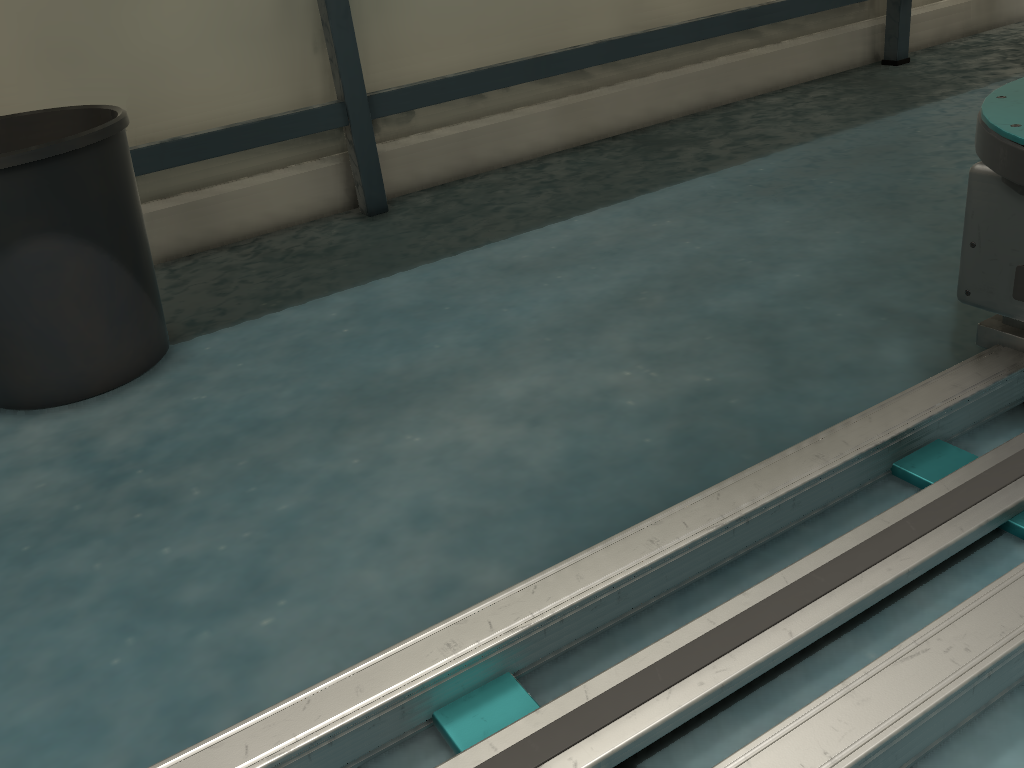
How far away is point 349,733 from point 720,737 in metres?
0.227

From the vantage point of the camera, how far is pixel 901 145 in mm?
1634

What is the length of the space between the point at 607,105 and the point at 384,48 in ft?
1.627

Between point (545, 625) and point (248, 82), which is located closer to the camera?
point (545, 625)

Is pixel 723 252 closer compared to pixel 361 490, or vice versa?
pixel 361 490

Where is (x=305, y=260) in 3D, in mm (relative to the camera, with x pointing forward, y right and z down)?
(1484, -326, -195)

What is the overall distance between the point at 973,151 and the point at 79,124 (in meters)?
1.362

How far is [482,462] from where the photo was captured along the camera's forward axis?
2.920 ft

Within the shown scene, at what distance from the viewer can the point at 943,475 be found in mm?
763

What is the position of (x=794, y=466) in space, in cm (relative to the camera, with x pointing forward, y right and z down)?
(75.1, 22.6, 6.6)

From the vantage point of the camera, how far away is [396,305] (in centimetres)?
126.8

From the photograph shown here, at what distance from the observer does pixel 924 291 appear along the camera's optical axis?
1.102 meters

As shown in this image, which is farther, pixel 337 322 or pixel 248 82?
pixel 248 82

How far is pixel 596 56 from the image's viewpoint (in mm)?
1781

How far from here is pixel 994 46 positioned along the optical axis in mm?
2265

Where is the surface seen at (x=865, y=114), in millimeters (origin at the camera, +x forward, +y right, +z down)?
(1851, 696, -530)

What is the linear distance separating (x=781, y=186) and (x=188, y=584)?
1.127 m

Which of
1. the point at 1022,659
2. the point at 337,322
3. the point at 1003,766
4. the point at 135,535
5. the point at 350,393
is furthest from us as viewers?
the point at 337,322

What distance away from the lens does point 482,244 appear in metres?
1.446

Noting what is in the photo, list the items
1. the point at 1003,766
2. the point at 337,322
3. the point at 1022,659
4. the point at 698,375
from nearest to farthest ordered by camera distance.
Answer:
the point at 1003,766 → the point at 1022,659 → the point at 698,375 → the point at 337,322

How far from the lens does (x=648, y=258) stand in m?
1.307

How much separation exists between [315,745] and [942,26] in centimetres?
242.0

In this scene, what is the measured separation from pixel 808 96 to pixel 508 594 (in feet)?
5.624
